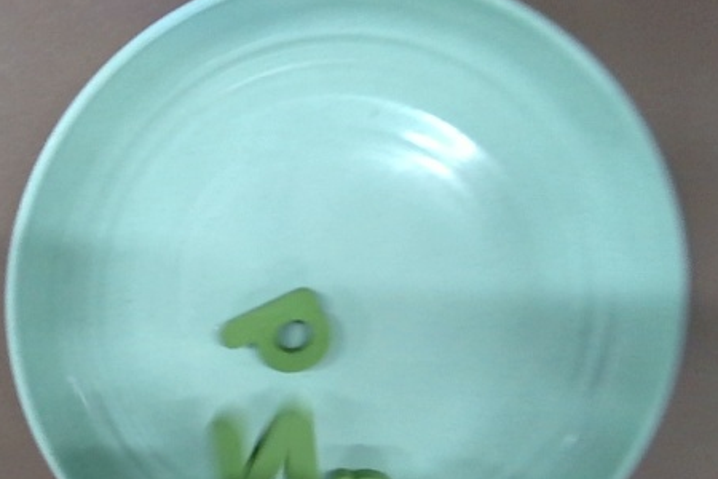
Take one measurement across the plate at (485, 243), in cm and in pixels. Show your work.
Real size ≈ 19.8 cm
Edge pixels: (11, 366), (678, 210)
Size in pixels = sqrt((678 - 11)^2 + (366 - 210)^2) = 685 px
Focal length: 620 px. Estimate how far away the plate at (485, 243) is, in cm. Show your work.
Distance from the camera = focal length * real size / size in pixels = 620 * 19.8 / 685 = 17.9 cm
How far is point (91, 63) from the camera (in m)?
0.190
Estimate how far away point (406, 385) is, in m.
0.208
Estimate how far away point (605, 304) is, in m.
0.194
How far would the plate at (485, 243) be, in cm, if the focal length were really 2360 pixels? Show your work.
Distance from the camera = focal length * real size / size in pixels = 2360 * 19.8 / 685 = 68.2 cm
